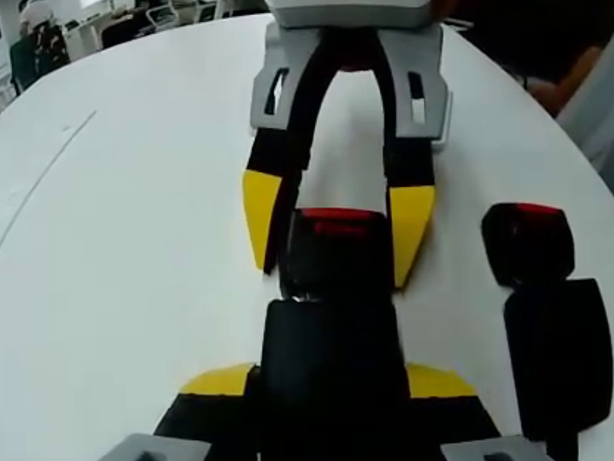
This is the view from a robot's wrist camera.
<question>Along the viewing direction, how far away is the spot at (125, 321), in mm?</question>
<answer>147 mm.</answer>
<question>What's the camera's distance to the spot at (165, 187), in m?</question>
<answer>0.213 m.</answer>
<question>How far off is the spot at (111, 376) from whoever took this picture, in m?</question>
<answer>The spot at (111, 376) sits about 0.126 m away.</answer>
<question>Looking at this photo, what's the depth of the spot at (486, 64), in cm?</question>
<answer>Around 36.2 cm.</answer>
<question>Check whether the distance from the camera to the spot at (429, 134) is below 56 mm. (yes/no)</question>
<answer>no</answer>
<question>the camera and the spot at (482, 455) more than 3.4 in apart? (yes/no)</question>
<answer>no</answer>
